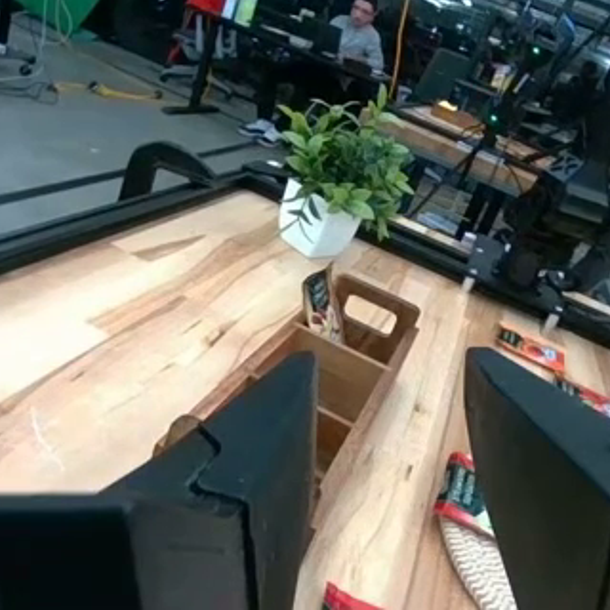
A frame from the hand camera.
| the wooden tray at [359, 365] along-axis distance ahead of gripper | 26 centimeters |
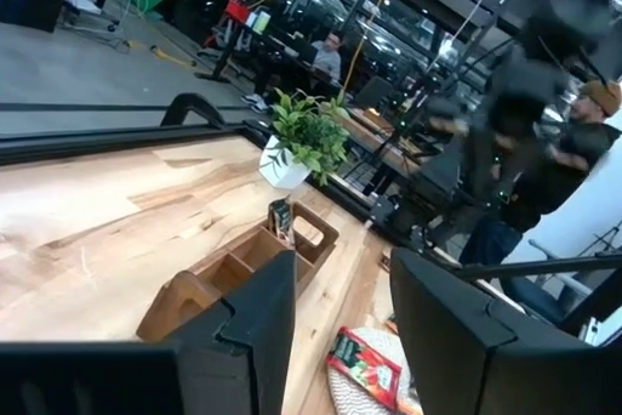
| the wooden tray at [223, 271] along-axis distance ahead of gripper | 20 centimeters |
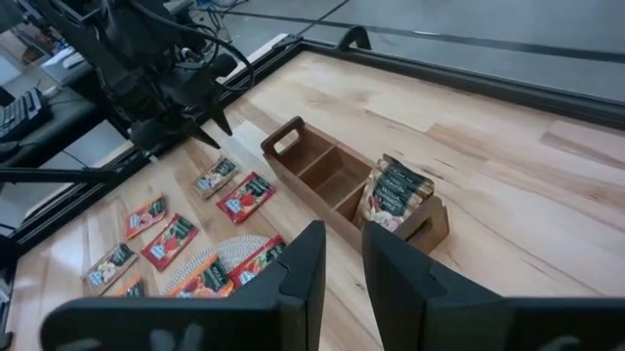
| the red strawberry sachet at [172, 239] along-axis distance ahead of gripper | 31 centimeters |
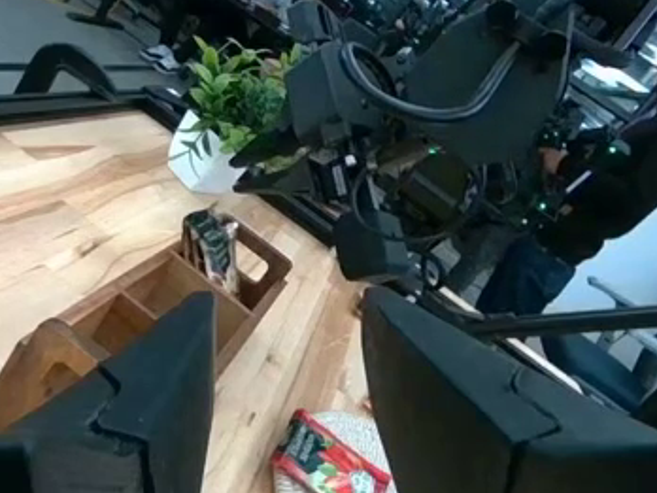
| the wooden tray at [114, 314] along-axis distance ahead of gripper | 20 centimeters |
